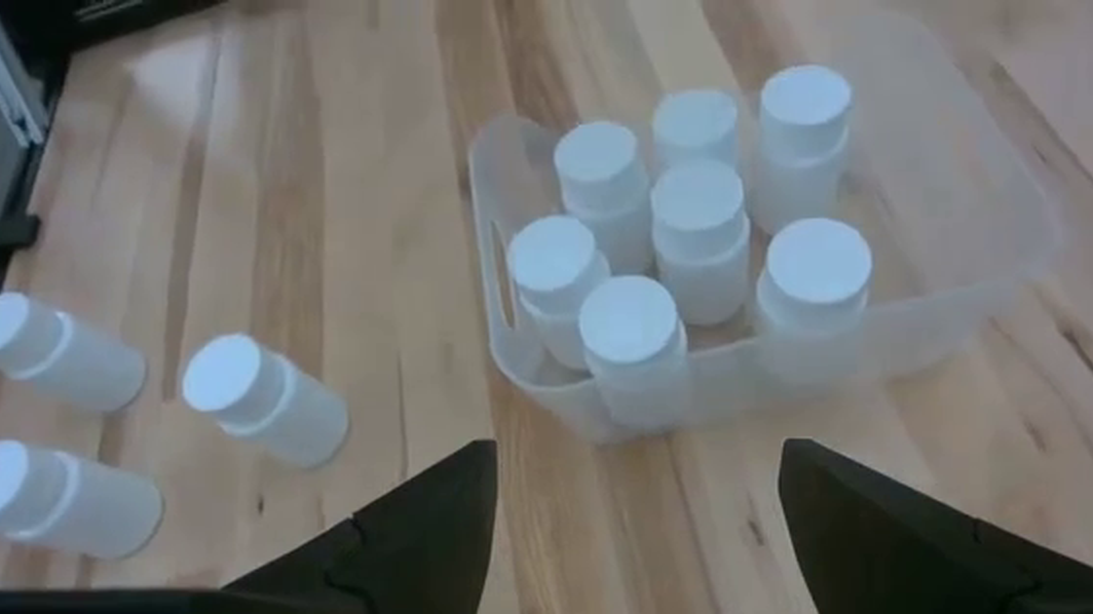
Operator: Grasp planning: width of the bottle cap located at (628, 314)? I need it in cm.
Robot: 3.4 cm
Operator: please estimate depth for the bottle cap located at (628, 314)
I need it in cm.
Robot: 22.9 cm
